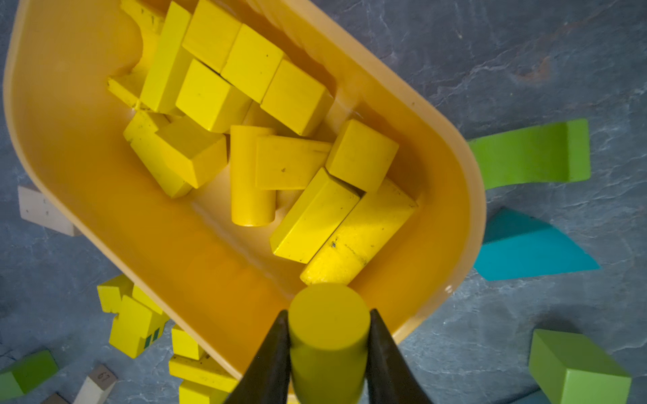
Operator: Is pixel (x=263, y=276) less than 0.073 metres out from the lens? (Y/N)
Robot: N
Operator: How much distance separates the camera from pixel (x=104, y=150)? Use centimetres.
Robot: approximately 16.1 centimetres
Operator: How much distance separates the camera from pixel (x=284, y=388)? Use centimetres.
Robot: approximately 8.0 centimetres
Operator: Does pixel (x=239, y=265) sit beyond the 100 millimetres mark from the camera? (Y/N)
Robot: Y
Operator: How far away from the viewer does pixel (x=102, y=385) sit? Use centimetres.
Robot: approximately 24.6 centimetres
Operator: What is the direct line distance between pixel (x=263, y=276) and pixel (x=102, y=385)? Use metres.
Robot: approximately 0.242 metres
